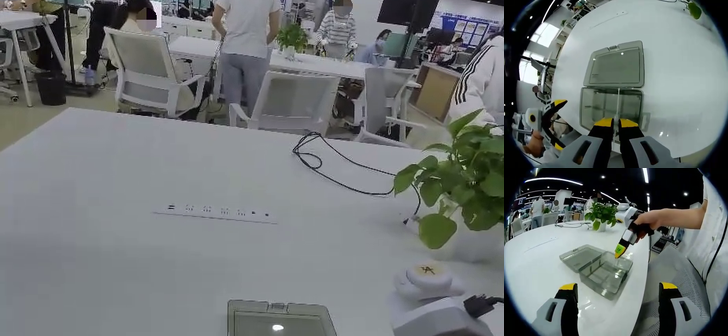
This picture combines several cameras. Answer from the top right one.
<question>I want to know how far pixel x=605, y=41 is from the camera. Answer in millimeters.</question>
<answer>~253 millimeters</answer>
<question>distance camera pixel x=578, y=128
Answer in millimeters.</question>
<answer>~252 millimeters</answer>
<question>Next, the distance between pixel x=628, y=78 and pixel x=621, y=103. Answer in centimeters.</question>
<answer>~6.5 centimeters</answer>
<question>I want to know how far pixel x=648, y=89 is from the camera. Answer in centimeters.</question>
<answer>~15.8 centimeters</answer>
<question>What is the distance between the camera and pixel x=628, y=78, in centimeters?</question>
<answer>~15.6 centimeters</answer>
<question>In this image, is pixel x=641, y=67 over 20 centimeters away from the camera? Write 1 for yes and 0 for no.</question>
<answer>0</answer>
